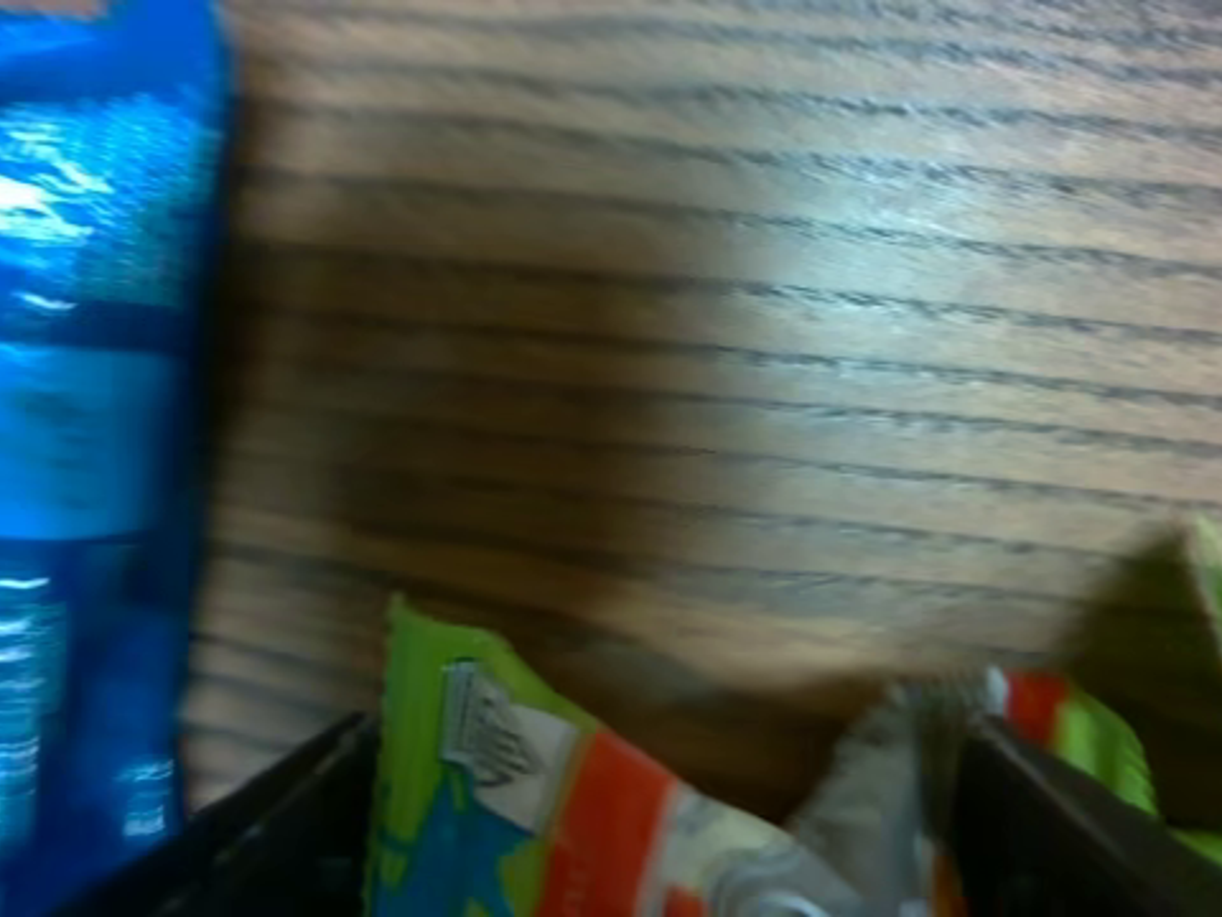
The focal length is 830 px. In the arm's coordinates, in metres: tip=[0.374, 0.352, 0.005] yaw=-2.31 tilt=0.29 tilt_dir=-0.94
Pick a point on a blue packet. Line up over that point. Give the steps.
Blue packet: at (47, 113)
Where the gripper would land: (667, 758)
Error right in the image ~ -0.055 m
Error up in the image ~ 0.066 m
Image right, in the arm's axes = (cos(yaw), sin(yaw)) = (cos(-2.31), sin(-2.31)) = (-0.674, -0.739)
Image up, in the arm's axes = (-sin(yaw), cos(yaw)) = (0.739, -0.674)
Move = error right * image right + error up * image up = -0.055 * (-0.674, -0.739) + 0.066 * (0.739, -0.674) = (0.086, -0.004) m
Goal = tip + move = (0.374, 0.352) + (0.086, -0.004) = (0.460, 0.348) m
Length of the move = sqrt(0.086**2 + (-0.004)**2) = 0.086 m
Lined up already (within 0.02 m)? 0.086 >= 0.02, so no
